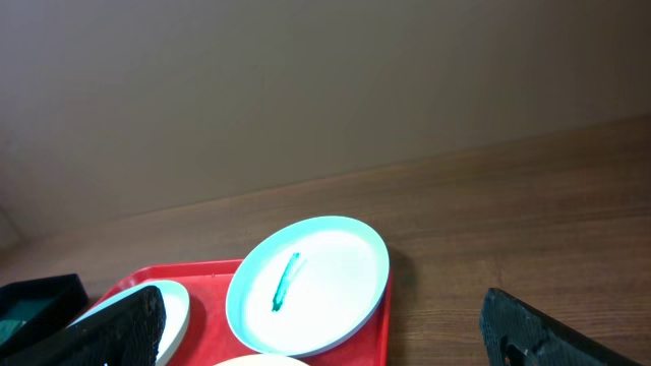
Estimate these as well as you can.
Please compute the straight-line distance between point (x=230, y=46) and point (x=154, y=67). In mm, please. 157
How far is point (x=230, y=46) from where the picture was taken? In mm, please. 563
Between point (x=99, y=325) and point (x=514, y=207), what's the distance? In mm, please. 441
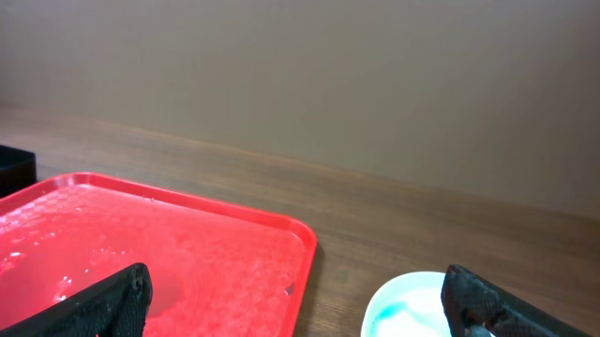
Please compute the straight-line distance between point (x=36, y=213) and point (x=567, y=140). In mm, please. 809
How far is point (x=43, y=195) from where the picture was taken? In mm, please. 429
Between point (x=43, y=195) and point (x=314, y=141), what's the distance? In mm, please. 451
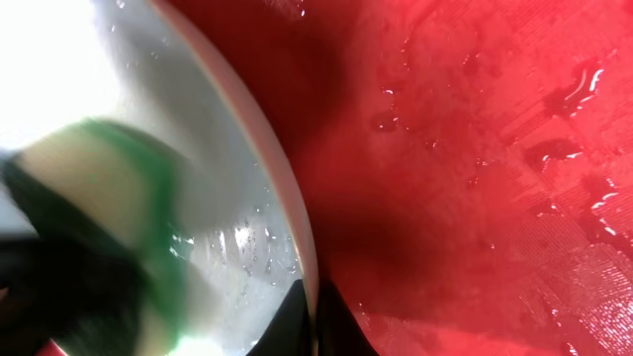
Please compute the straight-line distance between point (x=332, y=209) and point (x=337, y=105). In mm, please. 28
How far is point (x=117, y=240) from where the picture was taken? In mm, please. 105
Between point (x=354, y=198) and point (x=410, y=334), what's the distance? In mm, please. 43
